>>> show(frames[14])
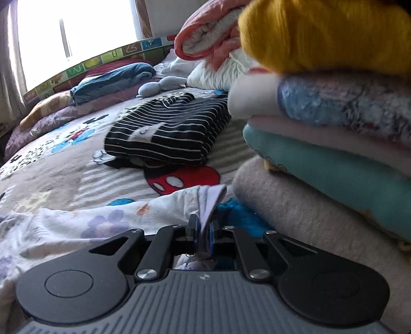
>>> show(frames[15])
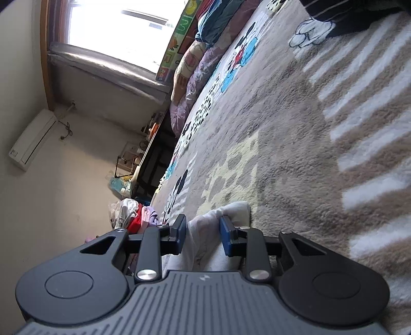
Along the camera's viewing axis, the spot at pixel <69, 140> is 191 centimetres out.
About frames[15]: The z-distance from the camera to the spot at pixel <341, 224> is 7 centimetres.
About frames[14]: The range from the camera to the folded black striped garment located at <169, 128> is 23 centimetres.
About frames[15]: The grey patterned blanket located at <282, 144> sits 14 centimetres from the camera.
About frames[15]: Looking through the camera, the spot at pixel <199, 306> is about 4 centimetres away.
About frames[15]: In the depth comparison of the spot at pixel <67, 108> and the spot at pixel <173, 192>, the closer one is the spot at pixel <173, 192>.
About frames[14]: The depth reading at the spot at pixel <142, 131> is 24 centimetres.
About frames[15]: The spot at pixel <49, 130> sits 180 centimetres from the camera.
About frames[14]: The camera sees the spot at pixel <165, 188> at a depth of 20 centimetres.
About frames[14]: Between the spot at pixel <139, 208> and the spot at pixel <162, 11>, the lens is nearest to the spot at pixel <139, 208>.
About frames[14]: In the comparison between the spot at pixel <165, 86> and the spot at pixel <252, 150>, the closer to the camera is the spot at pixel <252, 150>.
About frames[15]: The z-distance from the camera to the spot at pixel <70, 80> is 165 centimetres.
